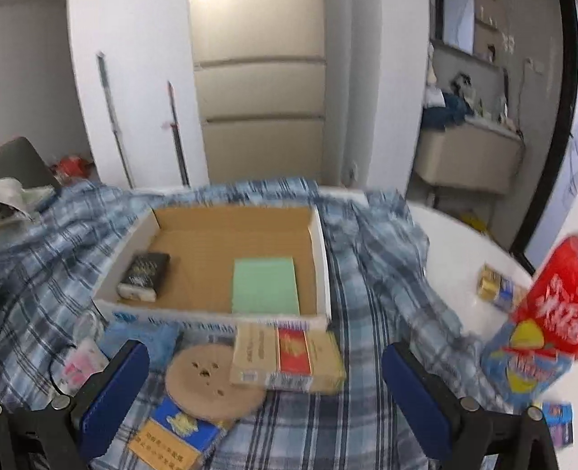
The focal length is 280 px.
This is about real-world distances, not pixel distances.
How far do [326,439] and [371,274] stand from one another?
0.623 feet

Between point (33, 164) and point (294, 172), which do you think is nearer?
point (33, 164)

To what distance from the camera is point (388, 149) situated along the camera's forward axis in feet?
4.18

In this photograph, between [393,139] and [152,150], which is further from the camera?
[152,150]

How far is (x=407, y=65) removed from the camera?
1.01 meters

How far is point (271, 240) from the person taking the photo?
37.8 cm

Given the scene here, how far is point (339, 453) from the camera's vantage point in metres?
0.16

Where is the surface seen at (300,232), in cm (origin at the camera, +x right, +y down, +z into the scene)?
(1.6, -0.3, 39.2)

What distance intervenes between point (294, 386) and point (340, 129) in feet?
5.54

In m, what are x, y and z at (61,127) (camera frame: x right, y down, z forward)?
(-2.505, -1.321, 2.194)

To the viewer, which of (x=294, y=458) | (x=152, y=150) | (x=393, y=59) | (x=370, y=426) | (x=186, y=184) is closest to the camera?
(x=294, y=458)

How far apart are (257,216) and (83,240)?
10.90 inches

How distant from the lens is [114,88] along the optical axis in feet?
4.25

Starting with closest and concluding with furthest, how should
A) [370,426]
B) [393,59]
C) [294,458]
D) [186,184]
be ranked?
[294,458] → [370,426] → [393,59] → [186,184]

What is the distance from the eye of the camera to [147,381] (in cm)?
20.4

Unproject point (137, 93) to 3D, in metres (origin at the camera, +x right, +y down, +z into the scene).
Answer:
(-0.879, -0.887, 1.347)

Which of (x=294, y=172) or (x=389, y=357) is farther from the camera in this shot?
(x=294, y=172)

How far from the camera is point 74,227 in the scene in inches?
14.60

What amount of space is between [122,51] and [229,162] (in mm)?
1053

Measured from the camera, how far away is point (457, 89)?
4.546 ft

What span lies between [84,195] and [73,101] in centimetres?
318.1

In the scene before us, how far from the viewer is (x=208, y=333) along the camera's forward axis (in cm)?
25.0

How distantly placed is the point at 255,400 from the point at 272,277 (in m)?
0.15
